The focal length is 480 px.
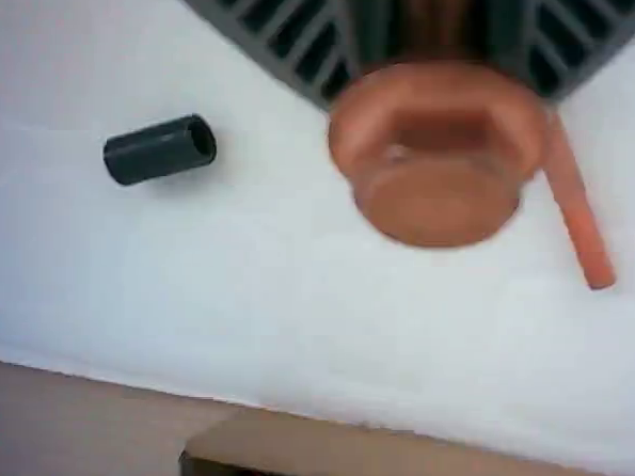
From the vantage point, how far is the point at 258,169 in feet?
0.986

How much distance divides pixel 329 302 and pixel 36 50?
0.241 m

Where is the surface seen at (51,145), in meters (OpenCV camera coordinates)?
(-0.163, -0.057, 0.294)

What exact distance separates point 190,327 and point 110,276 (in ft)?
0.184

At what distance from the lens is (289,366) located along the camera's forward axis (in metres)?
0.289

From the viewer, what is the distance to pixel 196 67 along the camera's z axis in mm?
305

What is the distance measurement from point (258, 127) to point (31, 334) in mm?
179

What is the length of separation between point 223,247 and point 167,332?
0.060 meters

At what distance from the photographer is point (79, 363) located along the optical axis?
27.3 cm

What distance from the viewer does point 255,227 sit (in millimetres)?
299

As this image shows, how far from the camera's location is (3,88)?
0.967ft

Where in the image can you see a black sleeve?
(161, 148)

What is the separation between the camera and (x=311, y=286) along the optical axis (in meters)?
0.296

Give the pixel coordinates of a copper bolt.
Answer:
(434, 153)

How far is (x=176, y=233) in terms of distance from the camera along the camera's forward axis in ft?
0.974

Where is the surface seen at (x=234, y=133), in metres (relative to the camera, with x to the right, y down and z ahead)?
(-0.052, -0.065, 0.302)
